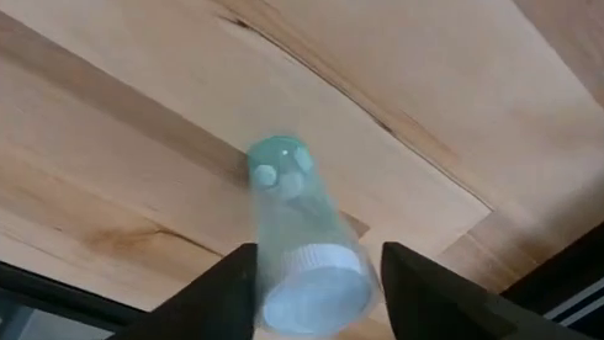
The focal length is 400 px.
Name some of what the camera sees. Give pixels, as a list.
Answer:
- clear bottle (303,250)

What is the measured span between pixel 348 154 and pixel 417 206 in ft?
0.12

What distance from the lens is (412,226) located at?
15.2 cm

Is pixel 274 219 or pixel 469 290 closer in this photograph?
pixel 469 290

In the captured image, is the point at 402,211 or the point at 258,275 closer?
the point at 258,275

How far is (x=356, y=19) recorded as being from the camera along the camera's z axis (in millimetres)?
109

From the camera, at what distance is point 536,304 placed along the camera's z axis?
0.18 m

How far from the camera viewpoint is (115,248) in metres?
0.15

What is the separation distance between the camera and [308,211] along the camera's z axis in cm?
10.7

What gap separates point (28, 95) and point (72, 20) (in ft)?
0.09

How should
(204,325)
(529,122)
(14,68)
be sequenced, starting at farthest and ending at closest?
(529,122) > (14,68) > (204,325)

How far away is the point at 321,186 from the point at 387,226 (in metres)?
0.04

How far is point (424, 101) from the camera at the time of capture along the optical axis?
0.407 feet

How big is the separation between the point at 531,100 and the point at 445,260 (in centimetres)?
7.1

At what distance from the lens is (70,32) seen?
10.5cm

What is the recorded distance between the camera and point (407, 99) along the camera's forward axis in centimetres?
12.3

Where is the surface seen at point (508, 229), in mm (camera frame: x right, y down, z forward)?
(81, 24, 157)

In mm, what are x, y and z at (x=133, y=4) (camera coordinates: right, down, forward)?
(-43, -43, 103)
